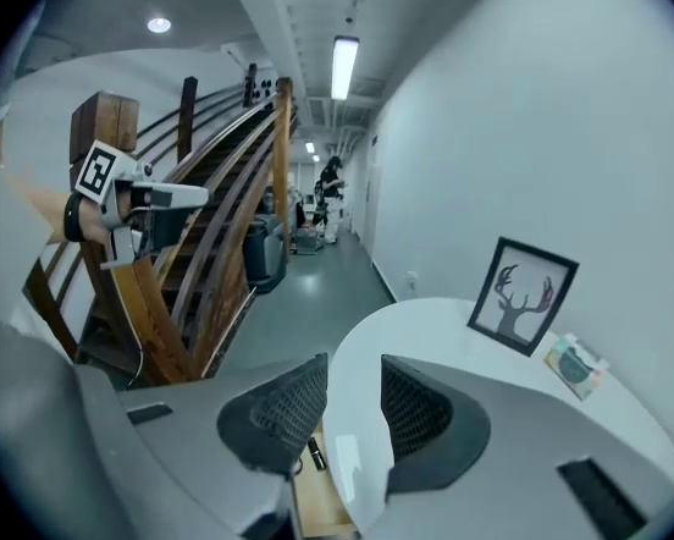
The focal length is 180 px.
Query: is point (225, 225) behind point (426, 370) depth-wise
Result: Yes.
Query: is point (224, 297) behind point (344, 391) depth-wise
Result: Yes.
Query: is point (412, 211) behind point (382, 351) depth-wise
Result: Yes.
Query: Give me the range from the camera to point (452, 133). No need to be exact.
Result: Close to 74 centimeters.
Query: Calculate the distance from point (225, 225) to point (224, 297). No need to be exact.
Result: That's roughly 55 centimeters.
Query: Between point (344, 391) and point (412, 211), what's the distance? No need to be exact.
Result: Looks like 137 centimeters.
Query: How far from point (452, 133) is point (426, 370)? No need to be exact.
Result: Roughly 118 centimeters in a straight line.
